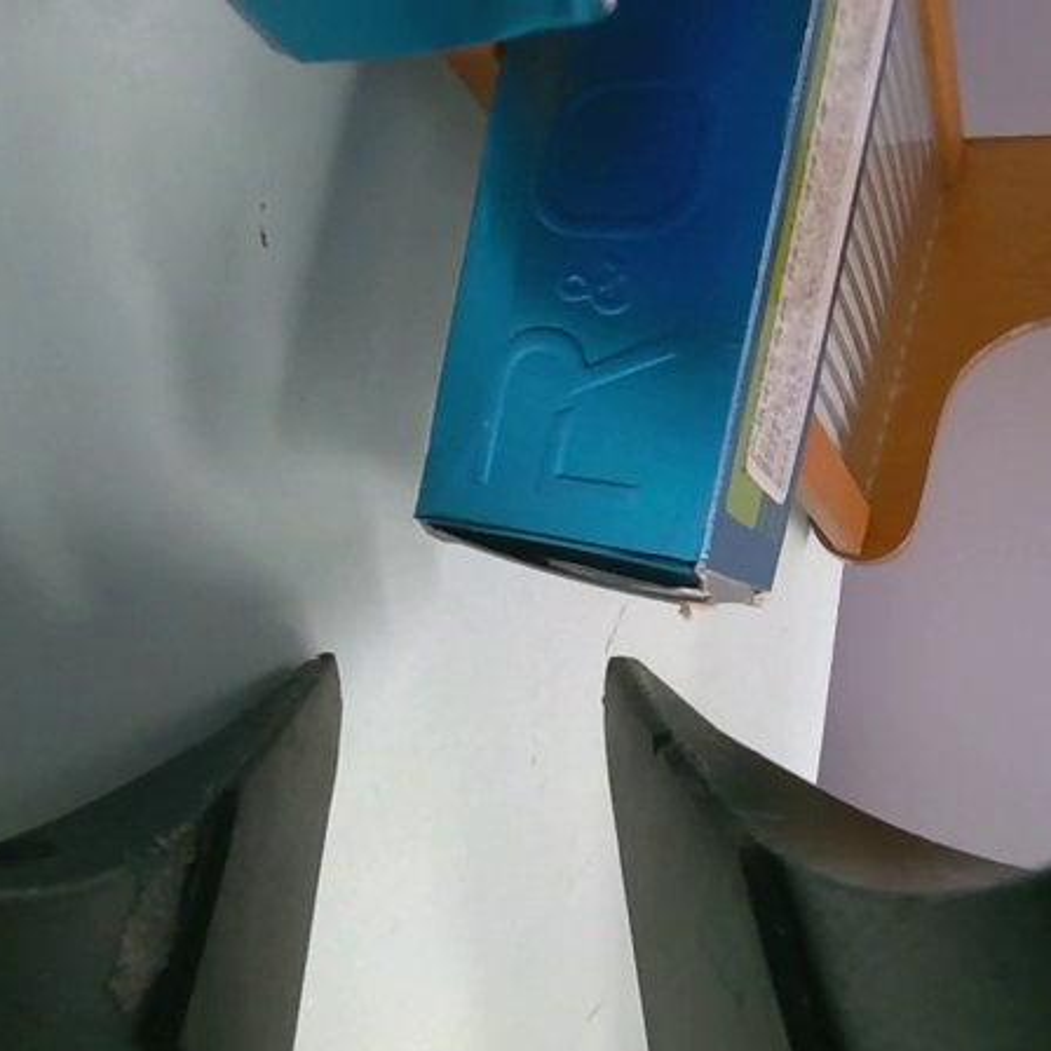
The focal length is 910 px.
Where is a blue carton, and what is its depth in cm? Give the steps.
Pixel: (648, 130)
Edge pixels: (468, 247), (772, 303)
Span in the image = sqrt((772 - 468)^2 + (303 - 247)^2) = 309 px
Physical span ≈ 3.9 cm
Depth = focal length * physical span / span in the image = 910 * 3.9 / 309 = 11.5 cm
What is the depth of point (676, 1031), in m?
0.096
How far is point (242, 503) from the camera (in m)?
0.128
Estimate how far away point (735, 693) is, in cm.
36.1
